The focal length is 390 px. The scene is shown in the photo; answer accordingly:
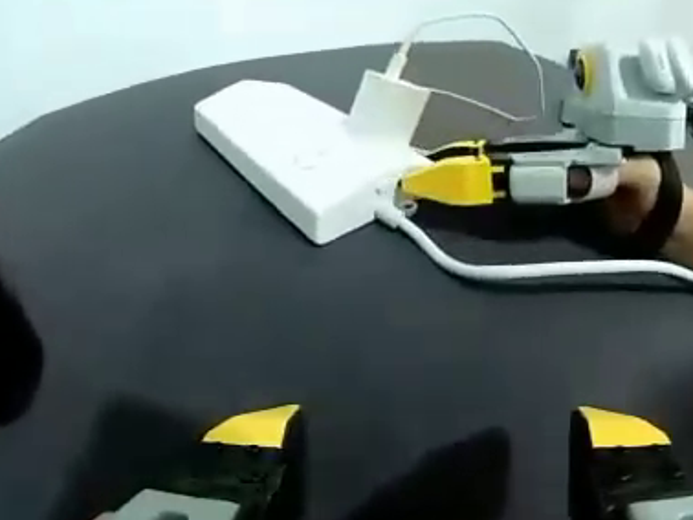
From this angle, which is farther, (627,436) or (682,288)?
(682,288)

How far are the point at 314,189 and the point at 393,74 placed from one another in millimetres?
95

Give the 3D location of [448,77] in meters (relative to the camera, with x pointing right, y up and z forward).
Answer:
(0.141, 0.270, 0.513)

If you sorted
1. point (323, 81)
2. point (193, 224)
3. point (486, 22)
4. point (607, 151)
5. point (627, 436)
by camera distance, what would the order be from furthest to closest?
point (486, 22) → point (323, 81) → point (193, 224) → point (607, 151) → point (627, 436)

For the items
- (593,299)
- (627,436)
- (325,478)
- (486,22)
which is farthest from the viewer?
(486,22)

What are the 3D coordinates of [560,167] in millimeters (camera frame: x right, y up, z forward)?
(114, 50, 182)

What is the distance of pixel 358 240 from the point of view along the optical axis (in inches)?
9.07

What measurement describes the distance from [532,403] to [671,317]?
5.32 inches

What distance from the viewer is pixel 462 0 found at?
0.688m

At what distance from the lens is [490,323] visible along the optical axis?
0.614ft

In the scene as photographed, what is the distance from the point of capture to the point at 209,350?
17.0cm

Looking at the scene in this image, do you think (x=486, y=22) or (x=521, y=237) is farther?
(x=486, y=22)

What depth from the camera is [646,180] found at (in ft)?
0.589

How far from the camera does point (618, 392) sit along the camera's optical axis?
0.497 feet

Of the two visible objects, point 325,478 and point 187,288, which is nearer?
point 325,478

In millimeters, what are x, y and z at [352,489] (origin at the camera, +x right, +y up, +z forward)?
(-2, -86, 127)

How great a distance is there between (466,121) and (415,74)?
6.98 inches

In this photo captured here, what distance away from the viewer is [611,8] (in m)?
1.003

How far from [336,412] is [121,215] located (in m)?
0.199

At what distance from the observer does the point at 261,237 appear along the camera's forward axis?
0.753 feet

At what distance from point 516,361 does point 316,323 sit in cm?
9.8

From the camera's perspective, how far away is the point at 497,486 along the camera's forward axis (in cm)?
12.5

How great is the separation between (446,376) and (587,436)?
0.282 feet
